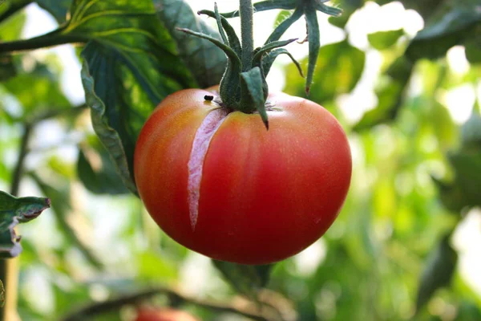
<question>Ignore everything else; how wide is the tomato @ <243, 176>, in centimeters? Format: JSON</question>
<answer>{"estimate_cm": 8.0}</answer>
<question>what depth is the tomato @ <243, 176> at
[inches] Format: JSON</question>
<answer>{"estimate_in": 12.8}</answer>
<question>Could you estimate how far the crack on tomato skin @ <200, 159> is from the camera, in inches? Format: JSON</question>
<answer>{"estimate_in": 13.0}</answer>
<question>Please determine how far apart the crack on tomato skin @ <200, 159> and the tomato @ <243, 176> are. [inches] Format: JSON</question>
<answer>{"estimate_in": 0.7}</answer>
